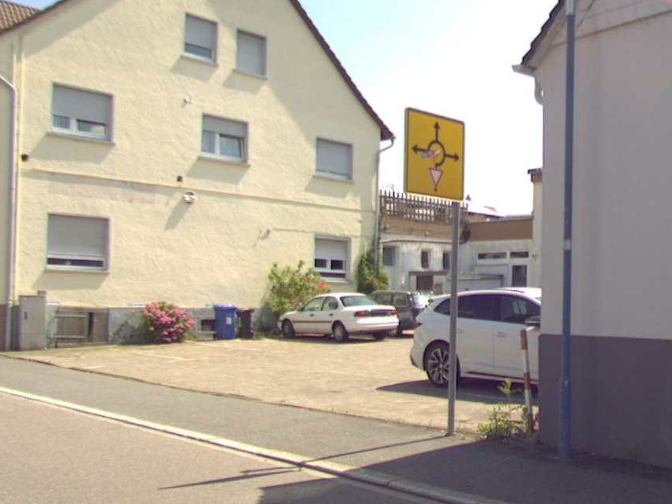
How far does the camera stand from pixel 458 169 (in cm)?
815

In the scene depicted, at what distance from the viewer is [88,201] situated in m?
24.1

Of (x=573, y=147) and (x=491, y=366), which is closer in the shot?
(x=573, y=147)

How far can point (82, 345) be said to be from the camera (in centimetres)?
2374

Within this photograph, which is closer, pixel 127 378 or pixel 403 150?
pixel 403 150

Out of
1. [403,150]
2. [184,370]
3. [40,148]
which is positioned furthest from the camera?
[40,148]

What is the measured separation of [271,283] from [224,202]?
301 centimetres

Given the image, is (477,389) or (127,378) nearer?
(477,389)

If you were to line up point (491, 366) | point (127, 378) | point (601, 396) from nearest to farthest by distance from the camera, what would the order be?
point (601, 396), point (491, 366), point (127, 378)

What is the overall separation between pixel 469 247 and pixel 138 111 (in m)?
14.3

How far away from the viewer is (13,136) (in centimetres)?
2297

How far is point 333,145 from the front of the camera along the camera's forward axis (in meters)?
29.4

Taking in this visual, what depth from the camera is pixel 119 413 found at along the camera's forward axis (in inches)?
442

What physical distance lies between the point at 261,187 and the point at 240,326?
4.71 meters

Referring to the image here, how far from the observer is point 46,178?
23.5 meters

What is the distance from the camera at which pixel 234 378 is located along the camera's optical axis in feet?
49.8

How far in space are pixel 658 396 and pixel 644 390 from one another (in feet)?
0.45

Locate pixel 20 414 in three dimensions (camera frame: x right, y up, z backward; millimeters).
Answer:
(-4027, -2073, -11134)

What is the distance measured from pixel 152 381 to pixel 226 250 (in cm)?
1181

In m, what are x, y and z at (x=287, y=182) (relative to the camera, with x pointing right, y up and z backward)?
(-1.56, 2.32, -27.97)

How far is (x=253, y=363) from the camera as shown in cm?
1837

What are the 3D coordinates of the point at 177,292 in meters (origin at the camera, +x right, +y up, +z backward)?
(-4.75, -1.23, -25.57)

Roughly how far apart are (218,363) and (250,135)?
1089cm
